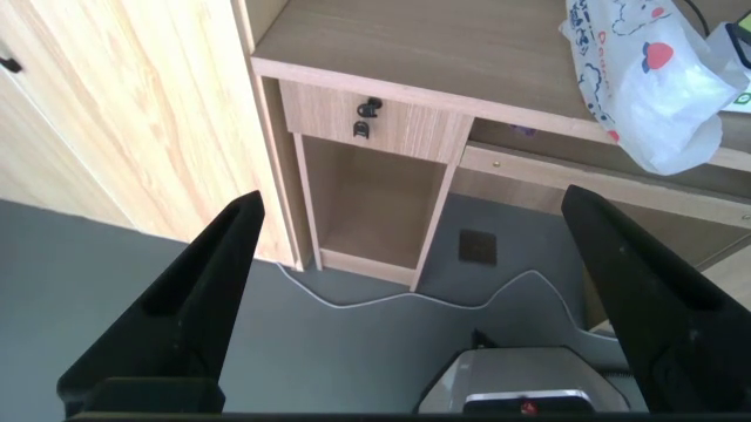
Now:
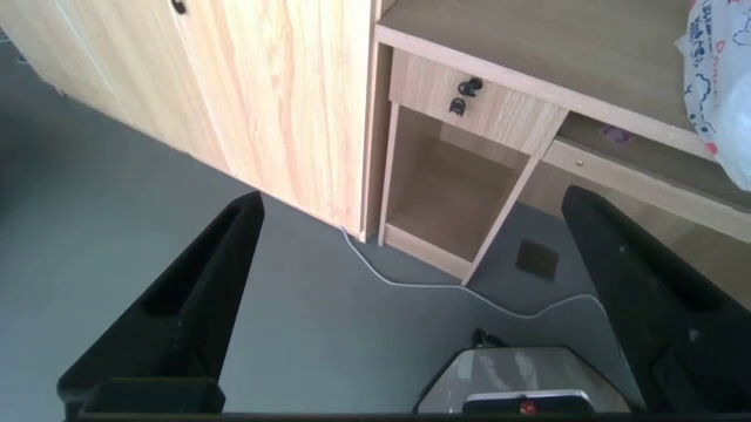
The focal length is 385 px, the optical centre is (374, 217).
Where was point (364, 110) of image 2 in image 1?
[264, 147]
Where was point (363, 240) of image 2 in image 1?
[300, 269]
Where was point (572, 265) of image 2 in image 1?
[509, 245]
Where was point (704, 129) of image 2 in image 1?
[603, 117]
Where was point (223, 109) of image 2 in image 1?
[106, 167]
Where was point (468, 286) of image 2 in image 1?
[417, 291]
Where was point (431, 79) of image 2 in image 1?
[326, 105]
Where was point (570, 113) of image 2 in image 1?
[476, 119]
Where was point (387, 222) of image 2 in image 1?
[321, 247]
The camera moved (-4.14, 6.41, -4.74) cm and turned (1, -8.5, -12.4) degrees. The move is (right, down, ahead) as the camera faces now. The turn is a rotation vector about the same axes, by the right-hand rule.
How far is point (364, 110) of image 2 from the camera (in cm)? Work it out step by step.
In image 1: (264, 147)
Lens distortion: small
Corrected for the turn = (264, 147) rotated by (-1, 8.5, 12.4) degrees = (340, 140)
Shift in y = 140 - 110 = 30 px
Pixels from centre = 140 - 217 = -77 px
Depth = (focal length * move down - pixels from centre * move ahead) / shift = (385 * 6.41 - (-77) * (-4.74)) / 30 = (2467.85 - 364.98) / 30 = 2102.87 / 30 = 70.1 cm
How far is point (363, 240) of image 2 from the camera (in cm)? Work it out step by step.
In image 1: (300, 269)
Lens distortion: small
Corrected for the turn = (300, 269) rotated by (-1, 8.5, 12.4) degrees = (348, 264)
Shift in y = 264 - 240 = 24 px
Pixels from centre = 264 - 217 = 47 px
Depth = (focal length * move down - pixels from centre * move ahead) / shift = (385 * 6.41 - 47 * (-4.74)) / 24 = (2467.85 - (-222.78)) / 24 = 2690.63 / 24 = 112.1 cm
